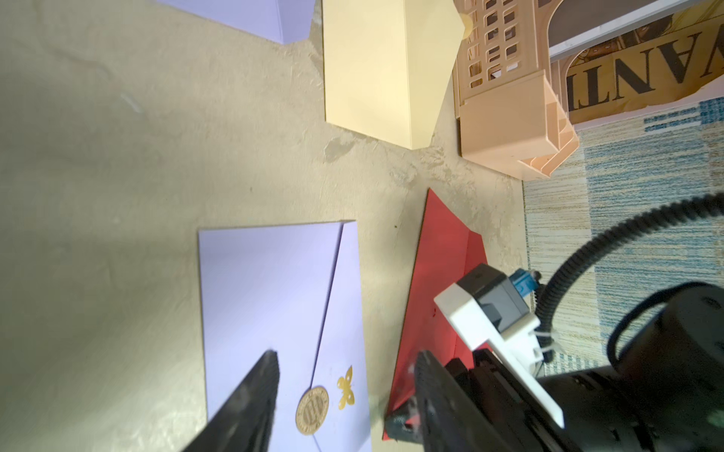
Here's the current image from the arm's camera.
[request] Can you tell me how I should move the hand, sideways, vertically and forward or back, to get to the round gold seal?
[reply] left by 2cm / down by 9cm / forward by 3cm
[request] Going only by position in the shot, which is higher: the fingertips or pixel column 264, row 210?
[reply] pixel column 264, row 210
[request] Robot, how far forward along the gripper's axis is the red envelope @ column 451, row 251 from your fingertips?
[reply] 19cm
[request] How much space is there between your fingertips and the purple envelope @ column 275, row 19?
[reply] 18cm
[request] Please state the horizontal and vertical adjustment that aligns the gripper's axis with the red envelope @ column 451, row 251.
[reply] right by 12cm / down by 8cm
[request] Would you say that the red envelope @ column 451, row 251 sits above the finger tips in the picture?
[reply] yes
